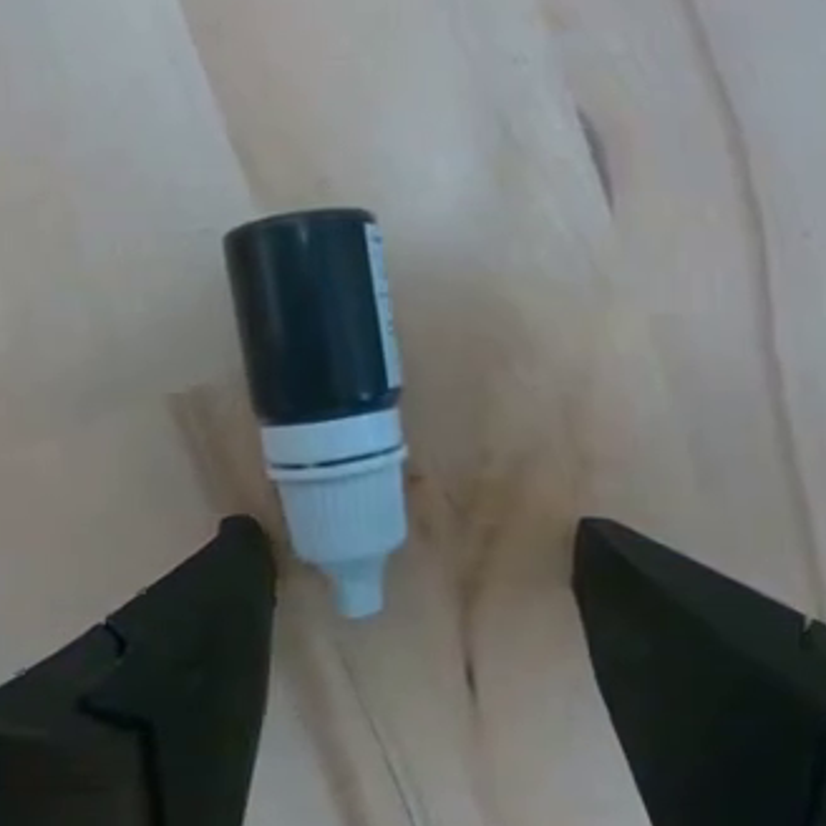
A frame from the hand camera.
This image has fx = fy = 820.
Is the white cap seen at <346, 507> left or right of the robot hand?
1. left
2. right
1. left
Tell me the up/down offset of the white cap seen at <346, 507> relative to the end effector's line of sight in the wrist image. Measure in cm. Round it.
1 cm up
